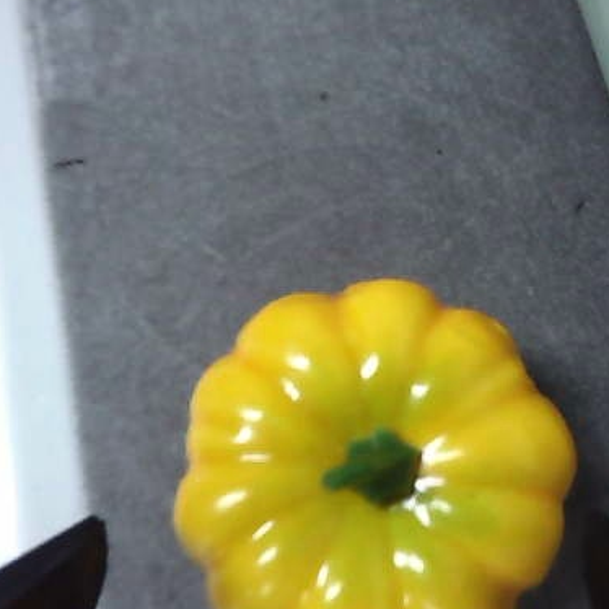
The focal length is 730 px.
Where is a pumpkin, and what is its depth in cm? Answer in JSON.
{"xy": [378, 481], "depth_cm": 12.9}
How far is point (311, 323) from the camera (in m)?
0.140
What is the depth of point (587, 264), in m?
0.195
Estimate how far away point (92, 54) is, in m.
0.220
